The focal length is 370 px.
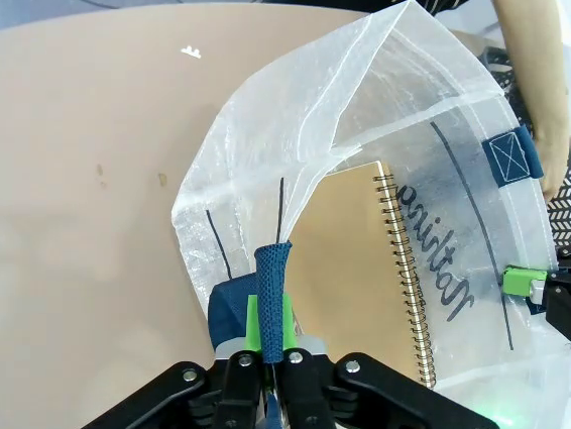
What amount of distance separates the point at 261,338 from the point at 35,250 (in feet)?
0.869

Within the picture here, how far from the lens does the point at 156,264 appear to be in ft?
1.050

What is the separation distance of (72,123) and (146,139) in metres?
0.076

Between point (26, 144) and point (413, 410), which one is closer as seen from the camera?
point (413, 410)

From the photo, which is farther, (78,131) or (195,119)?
(195,119)

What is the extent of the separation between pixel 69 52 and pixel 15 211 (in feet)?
0.534

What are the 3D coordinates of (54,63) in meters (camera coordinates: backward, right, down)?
(-0.288, -0.225, -0.150)

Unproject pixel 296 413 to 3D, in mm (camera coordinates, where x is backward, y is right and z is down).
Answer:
(-80, 3, 48)

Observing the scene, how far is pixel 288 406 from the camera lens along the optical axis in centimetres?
8.4

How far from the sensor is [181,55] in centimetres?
34.6

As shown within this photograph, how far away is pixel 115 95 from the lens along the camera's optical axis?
0.315m

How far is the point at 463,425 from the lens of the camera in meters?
0.074

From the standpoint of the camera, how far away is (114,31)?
317 millimetres

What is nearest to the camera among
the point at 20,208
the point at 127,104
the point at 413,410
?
the point at 413,410

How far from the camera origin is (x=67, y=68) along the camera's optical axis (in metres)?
0.294

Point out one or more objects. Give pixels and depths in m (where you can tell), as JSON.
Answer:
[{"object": "brown spiral notebook", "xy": [354, 266]}, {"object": "blue strap", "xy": [270, 278], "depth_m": 0.117}]

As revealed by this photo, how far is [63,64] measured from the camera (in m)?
0.292

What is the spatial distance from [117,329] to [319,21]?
42.1 cm
